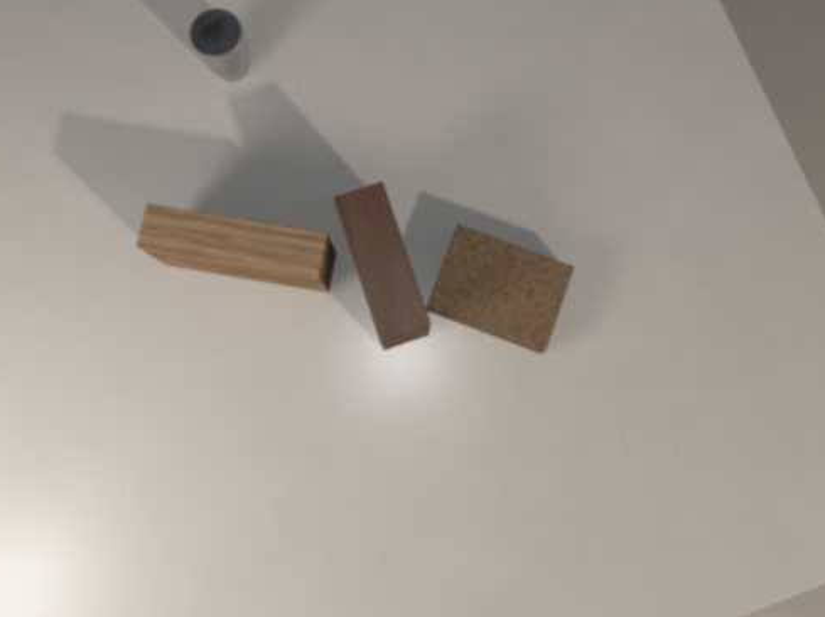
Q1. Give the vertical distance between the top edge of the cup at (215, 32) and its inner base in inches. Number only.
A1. 3.0

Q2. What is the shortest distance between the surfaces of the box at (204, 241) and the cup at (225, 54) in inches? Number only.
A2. 6.3

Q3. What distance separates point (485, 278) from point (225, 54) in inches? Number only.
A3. 13.3

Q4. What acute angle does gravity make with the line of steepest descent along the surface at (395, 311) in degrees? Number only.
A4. 90

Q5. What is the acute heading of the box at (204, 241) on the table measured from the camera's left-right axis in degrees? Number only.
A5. 10

